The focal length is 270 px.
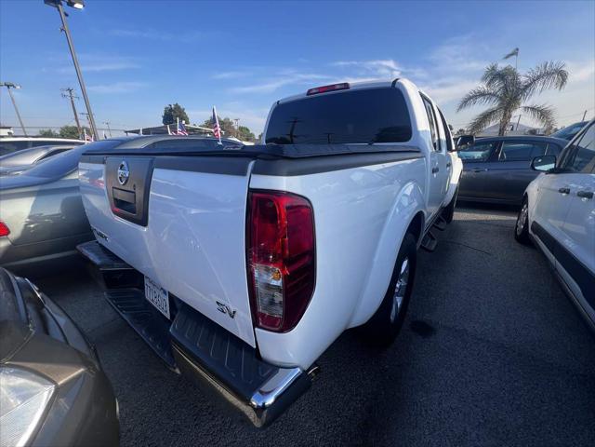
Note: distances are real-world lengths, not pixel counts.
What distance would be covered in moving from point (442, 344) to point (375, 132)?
2007 mm

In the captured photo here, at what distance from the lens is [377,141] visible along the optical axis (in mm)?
2684

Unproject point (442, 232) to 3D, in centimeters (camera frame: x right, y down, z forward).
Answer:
(267, 16, 490)

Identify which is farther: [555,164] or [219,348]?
[555,164]

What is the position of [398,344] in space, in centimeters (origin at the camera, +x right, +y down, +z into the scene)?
(84, 100, 222)

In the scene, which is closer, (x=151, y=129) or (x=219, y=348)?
(x=219, y=348)

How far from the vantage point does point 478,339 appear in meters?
2.25

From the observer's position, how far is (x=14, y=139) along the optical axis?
8398 millimetres

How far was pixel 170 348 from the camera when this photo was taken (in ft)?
4.63

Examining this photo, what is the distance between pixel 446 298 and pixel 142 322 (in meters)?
2.81

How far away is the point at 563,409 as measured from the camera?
1.64 meters

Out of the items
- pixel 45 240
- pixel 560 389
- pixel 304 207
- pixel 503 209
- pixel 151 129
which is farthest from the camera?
pixel 151 129

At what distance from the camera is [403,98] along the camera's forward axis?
8.22 feet

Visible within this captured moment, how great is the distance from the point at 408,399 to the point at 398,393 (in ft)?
0.23

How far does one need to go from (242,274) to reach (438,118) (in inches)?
137

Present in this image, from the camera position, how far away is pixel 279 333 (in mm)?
1049

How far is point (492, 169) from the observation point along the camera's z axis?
19.5 feet

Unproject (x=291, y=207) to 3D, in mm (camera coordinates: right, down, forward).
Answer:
(-22, -58, 955)

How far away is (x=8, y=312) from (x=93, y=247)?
1.21m

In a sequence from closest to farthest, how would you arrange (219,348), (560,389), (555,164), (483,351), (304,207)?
(304,207)
(219,348)
(560,389)
(483,351)
(555,164)

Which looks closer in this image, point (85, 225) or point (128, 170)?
point (128, 170)

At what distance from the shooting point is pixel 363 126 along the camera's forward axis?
2717mm

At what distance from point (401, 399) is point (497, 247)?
11.6ft
